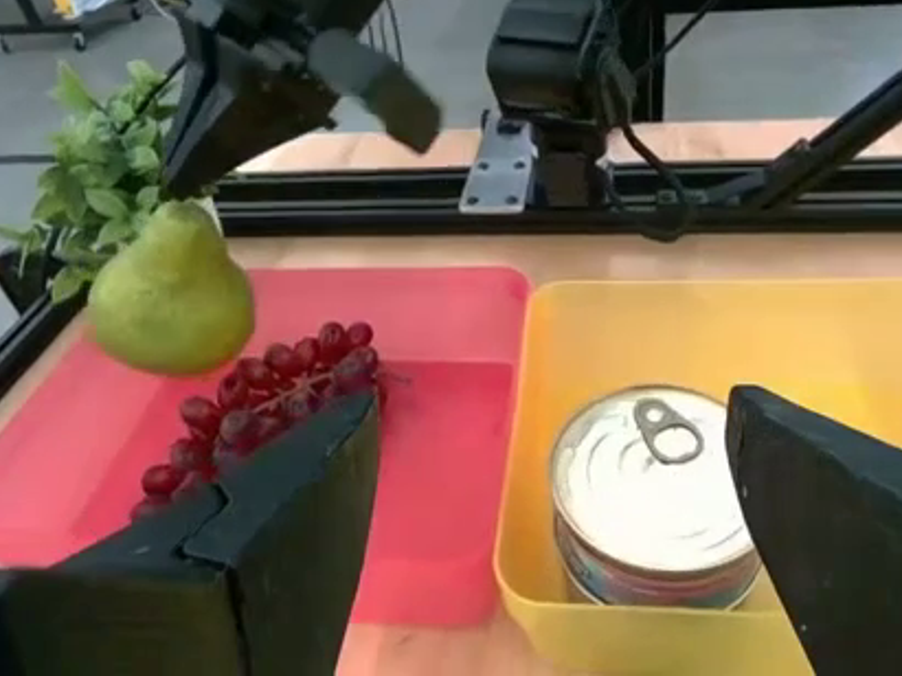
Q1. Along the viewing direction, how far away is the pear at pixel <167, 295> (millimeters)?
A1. 336 mm.

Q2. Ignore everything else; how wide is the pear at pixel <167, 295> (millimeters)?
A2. 75 mm.

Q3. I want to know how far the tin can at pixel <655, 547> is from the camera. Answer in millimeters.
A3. 247 mm.

